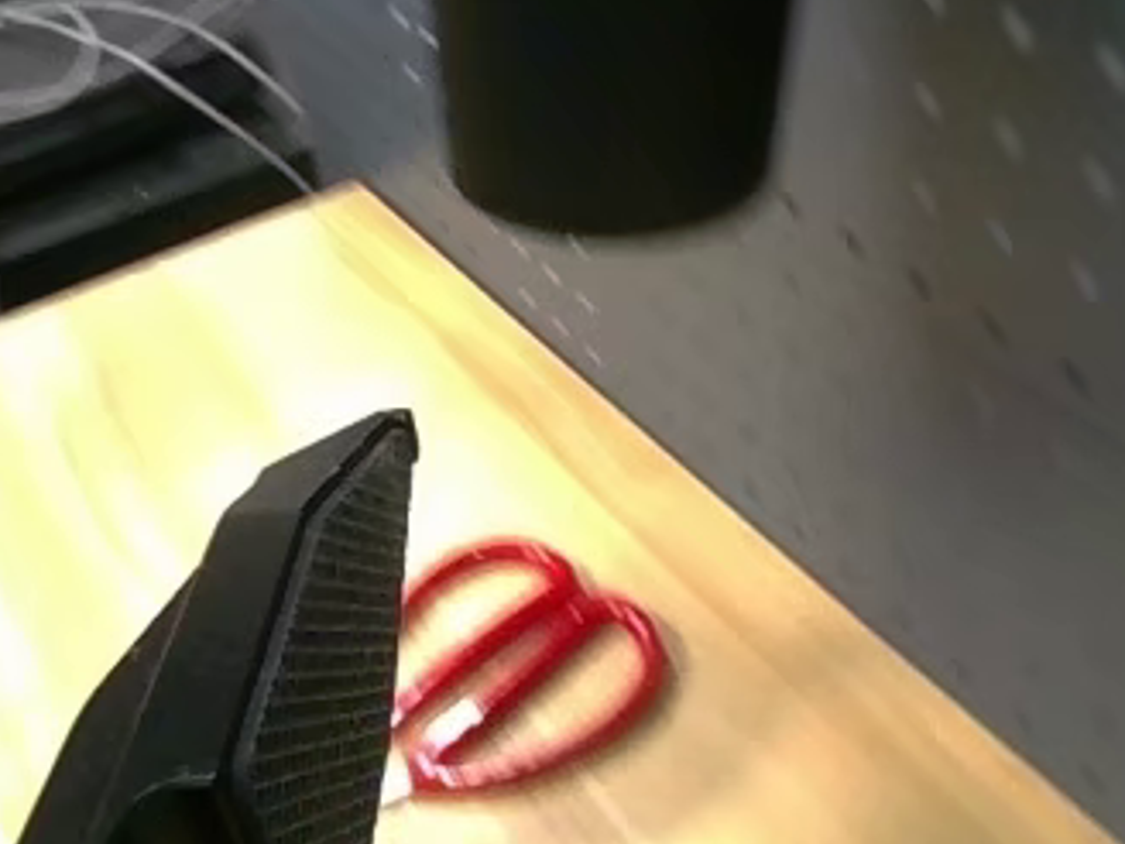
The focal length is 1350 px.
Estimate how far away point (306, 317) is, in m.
0.522
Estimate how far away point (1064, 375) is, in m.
0.294
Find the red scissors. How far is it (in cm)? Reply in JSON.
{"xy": [437, 718], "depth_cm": 37.6}
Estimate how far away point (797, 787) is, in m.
0.360
